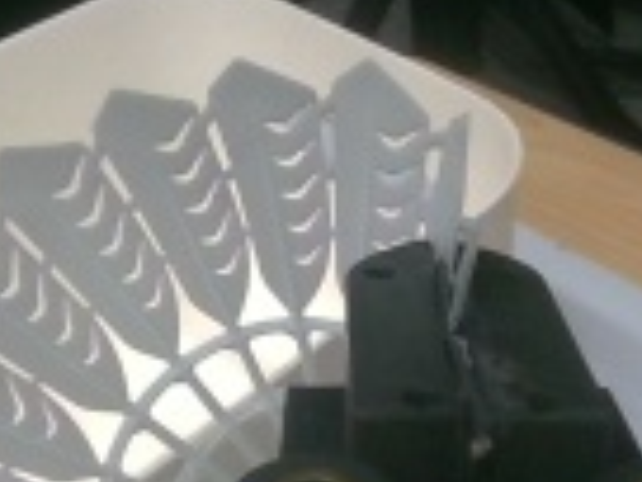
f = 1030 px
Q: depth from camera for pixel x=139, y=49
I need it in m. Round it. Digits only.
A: 0.38
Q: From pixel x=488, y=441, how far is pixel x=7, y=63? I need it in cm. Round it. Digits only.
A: 30
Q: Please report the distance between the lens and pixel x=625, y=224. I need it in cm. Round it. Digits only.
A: 49
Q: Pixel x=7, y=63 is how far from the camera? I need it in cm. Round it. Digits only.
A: 35
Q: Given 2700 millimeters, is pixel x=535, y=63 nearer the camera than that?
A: yes
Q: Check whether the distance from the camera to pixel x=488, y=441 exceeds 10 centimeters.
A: no
